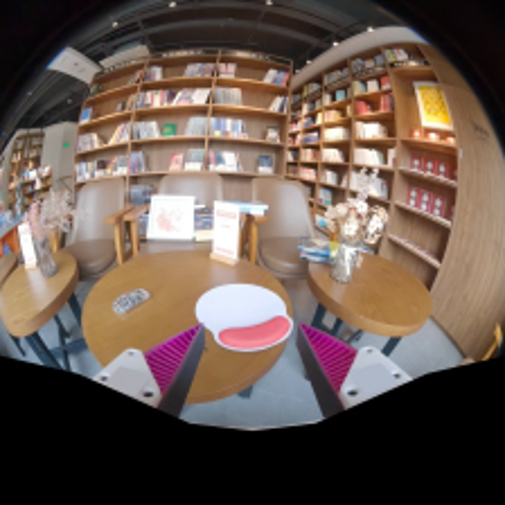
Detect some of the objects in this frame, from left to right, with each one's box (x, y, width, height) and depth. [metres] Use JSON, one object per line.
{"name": "brown leather chair", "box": [65, 178, 66, 102], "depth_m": 0.994}
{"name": "round wooden side table", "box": [83, 250, 210, 154], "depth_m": 0.592}
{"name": "brown leather chair", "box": [124, 171, 99, 86], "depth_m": 1.261}
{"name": "white framed picture", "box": [147, 196, 47, 45], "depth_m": 1.153}
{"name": "book", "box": [162, 124, 14, 14], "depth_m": 1.809}
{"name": "book", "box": [169, 153, 16, 18], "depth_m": 2.019}
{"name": "book", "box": [185, 149, 20, 22], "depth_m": 1.863}
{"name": "white sign stand", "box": [210, 201, 29, 65], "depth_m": 0.678}
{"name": "red sausage-shaped object", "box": [219, 316, 72, 33], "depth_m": 0.395}
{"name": "brown leather chair", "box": [252, 178, 64, 102], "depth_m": 1.409}
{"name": "book", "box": [257, 156, 16, 18], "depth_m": 2.180}
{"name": "book", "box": [266, 126, 14, 16], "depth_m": 1.994}
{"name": "round wooden side table", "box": [307, 252, 126, 102], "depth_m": 0.590}
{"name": "glass vase", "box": [329, 241, 32, 43], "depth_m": 0.650}

